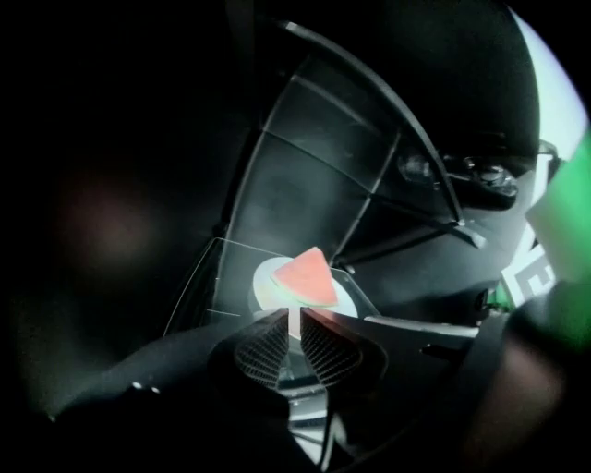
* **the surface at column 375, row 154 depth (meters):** 0.269
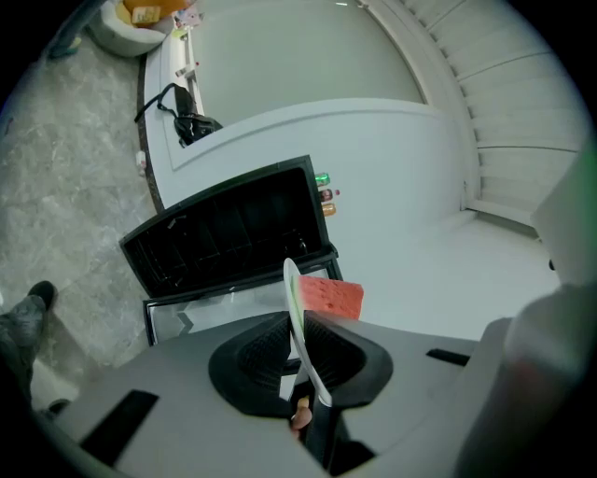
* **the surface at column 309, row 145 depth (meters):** 0.755
